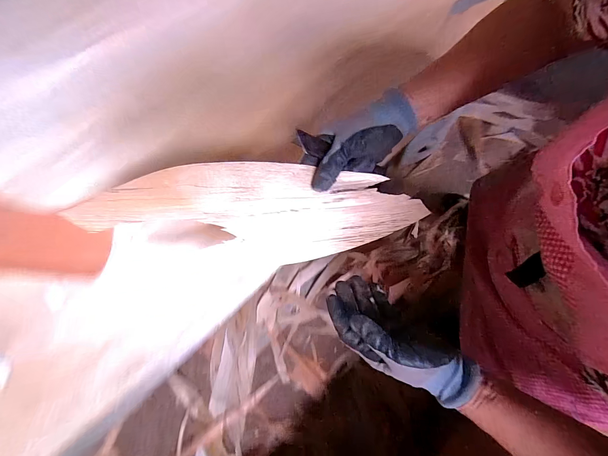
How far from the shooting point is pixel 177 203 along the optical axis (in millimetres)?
320

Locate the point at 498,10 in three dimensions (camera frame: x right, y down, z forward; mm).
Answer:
(211, -236, 312)

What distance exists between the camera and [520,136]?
1275mm

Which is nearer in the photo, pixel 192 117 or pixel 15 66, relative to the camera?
pixel 192 117

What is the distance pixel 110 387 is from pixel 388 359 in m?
0.345

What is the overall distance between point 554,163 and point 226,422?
111.9cm

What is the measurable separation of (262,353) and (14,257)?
0.804 meters

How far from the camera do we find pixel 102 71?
0.530m

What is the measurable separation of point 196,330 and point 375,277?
0.806 metres

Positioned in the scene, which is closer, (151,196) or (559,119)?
(151,196)

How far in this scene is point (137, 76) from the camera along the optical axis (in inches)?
20.66

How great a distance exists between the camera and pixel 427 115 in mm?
344

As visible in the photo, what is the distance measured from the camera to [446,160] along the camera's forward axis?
127.1cm

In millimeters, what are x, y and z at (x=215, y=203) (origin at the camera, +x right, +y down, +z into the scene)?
(-99, -28, 321)

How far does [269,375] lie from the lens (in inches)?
39.95

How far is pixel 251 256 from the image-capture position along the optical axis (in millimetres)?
345

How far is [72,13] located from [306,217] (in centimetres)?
73.3

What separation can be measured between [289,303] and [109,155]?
31.85 inches

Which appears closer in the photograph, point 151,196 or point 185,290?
point 151,196

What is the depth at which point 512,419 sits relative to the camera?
0.901ft

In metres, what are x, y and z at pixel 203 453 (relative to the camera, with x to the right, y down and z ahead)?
(-0.329, 0.738, 0.943)

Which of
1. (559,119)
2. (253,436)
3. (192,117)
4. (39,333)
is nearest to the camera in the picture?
(39,333)

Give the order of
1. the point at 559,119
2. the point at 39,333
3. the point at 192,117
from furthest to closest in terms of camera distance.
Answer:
the point at 559,119 > the point at 192,117 > the point at 39,333
